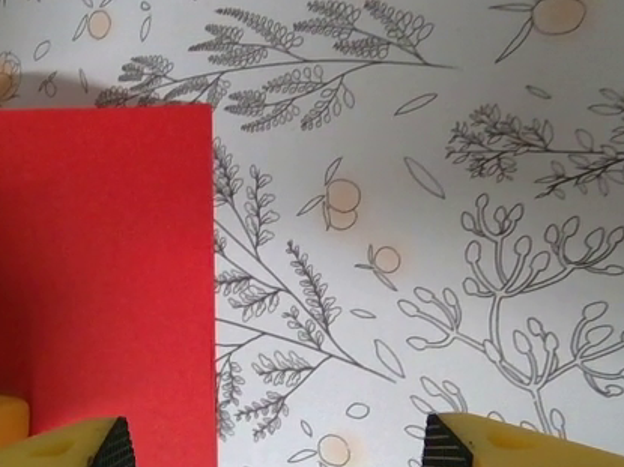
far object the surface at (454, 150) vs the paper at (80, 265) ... paper at (80, 265)
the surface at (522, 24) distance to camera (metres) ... 0.139
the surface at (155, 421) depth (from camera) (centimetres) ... 17.6
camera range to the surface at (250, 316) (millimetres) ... 170
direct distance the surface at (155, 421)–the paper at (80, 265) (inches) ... 2.1
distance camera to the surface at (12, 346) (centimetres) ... 17.8
